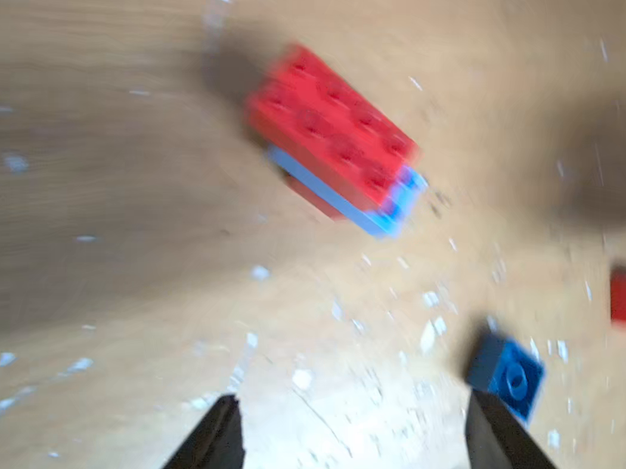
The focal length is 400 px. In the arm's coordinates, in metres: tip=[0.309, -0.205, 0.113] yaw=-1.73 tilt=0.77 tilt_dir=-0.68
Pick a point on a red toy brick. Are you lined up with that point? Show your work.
Red toy brick: at (308, 112)
Going straight down, the gripper lands at: (250, 339)
Gap right in the image ~ 0.005 m
Gap up in the image ~ 0.085 m
Image right, in the arm's axes = (cos(yaw), sin(yaw)) = (cos(-1.73), sin(-1.73)) = (-0.159, -0.987)
Image up, in the arm's axes = (-sin(yaw), cos(yaw)) = (0.987, -0.159)
Move = gap right * image right + gap up * image up = 0.005 * (-0.159, -0.987) + 0.085 * (0.987, -0.159) = (0.083, -0.018) m
Target = tip + move = (0.309, -0.205) + (0.083, -0.018) = (0.392, -0.223) m
Length of the move = sqrt(0.083**2 + (-0.018)**2) = 0.085 m
Lined up (within 0.02 m)? 0.085 >= 0.02, so no
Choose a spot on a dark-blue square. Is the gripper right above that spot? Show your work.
Dark-blue square: at (507, 370)
Going straight down, the gripper lands at: (250, 339)
Gap right in the image ~ 0.137 m
Gap up in the image ~ -0.024 m
Image right, in the arm's axes = (cos(yaw), sin(yaw)) = (cos(-1.73), sin(-1.73)) = (-0.159, -0.987)
Image up, in the arm's axes = (-sin(yaw), cos(yaw)) = (0.987, -0.159)
Move = gap right * image right + gap up * image up = 0.137 * (-0.159, -0.987) + (-0.024) * (0.987, -0.159) = (-0.045, -0.131) m
Target = tip + move = (0.309, -0.205) + (-0.045, -0.131) = (0.264, -0.336) m
Length of the move = sqrt((-0.045)**2 + (-0.131)**2) = 0.139 m
Lined up (within 0.02 m)? 0.139 >= 0.02, so no
